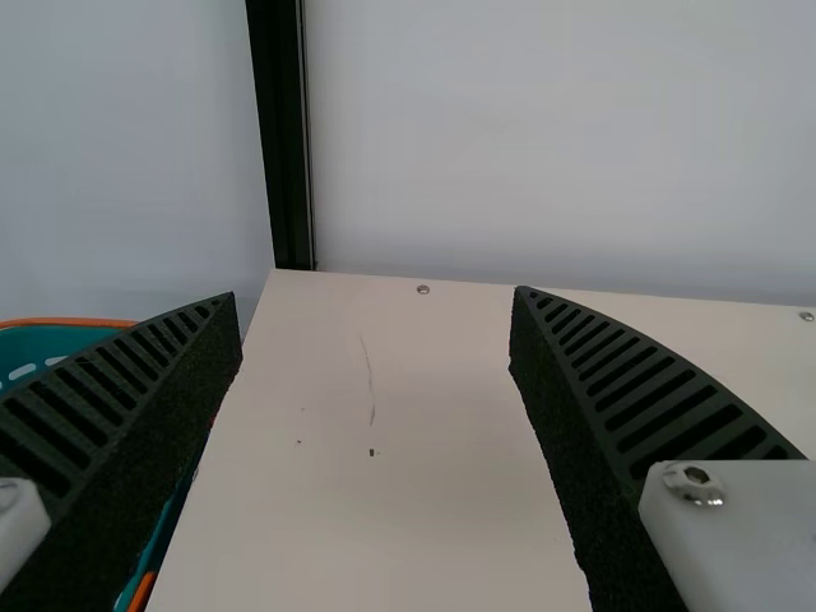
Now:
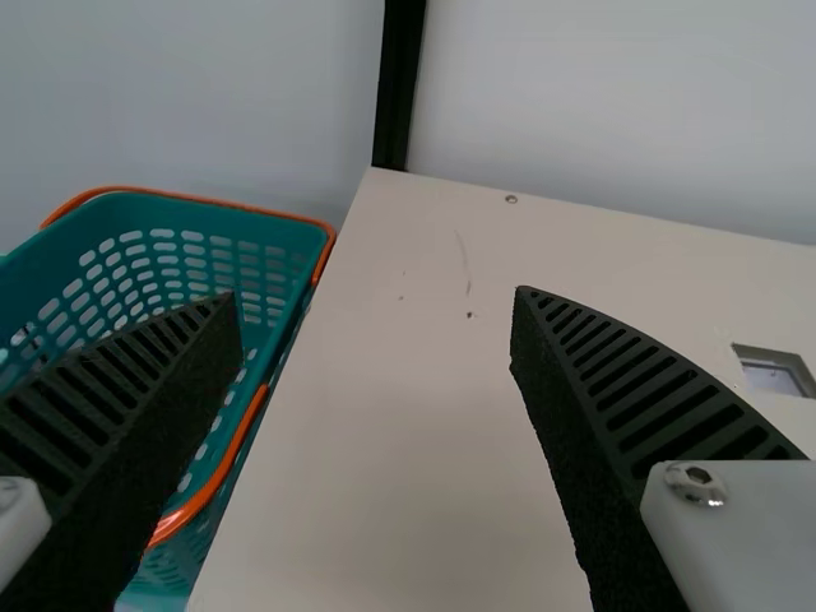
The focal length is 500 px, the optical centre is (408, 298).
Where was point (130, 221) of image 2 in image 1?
[25, 352]
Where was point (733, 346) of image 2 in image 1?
hidden
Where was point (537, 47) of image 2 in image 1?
[428, 135]
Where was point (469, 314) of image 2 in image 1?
[372, 451]
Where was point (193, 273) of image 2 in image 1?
hidden
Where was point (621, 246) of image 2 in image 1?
hidden
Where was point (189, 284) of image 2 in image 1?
hidden
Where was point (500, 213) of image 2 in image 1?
[411, 306]
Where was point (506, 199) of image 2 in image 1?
[418, 290]
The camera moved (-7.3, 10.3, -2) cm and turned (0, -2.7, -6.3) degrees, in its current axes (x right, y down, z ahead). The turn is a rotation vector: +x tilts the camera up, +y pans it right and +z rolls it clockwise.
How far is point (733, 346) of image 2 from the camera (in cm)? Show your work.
In image 1: hidden, so can't triangulate
Depth ~ 42.7 cm
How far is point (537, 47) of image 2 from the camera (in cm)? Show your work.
In image 1: (428, 135)
Lens distortion: small
Corrected for the turn = (428, 135) rotated by (0, 2.7, 6.3) degrees = (469, 139)
Disparity in y = 139 - 47 = 92 px
Pixels from centre = 139 - 298 = -159 px
Depth = (focal length * move down - pixels from centre * move ahead) / disparity = (500 * 10.3 - (-159) * (-2)) / 92 = (5150 - 318) / 92 = 4832 / 92 = 52.5 cm
